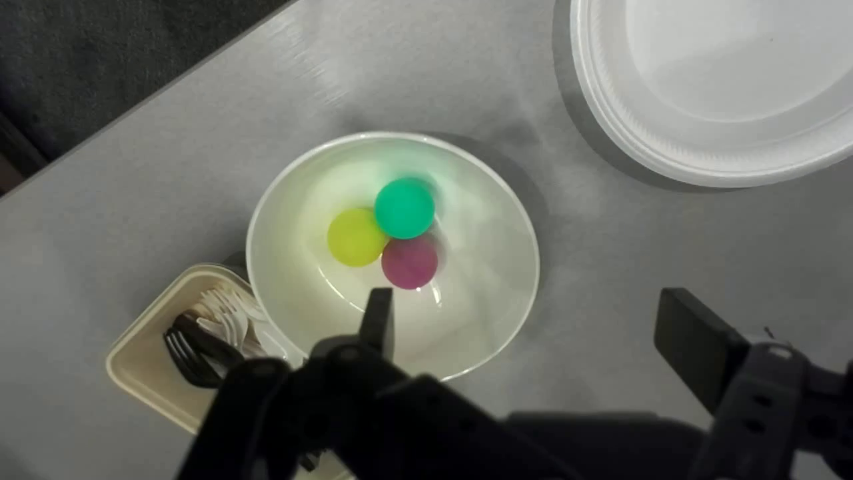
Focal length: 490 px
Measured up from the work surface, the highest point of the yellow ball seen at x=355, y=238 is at 37 mm.
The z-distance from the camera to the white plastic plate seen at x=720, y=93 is 304 mm.
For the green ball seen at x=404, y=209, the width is 39 mm.
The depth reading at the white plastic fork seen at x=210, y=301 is 383 mm.
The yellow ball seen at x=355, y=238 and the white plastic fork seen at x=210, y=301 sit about 141 mm from each other.
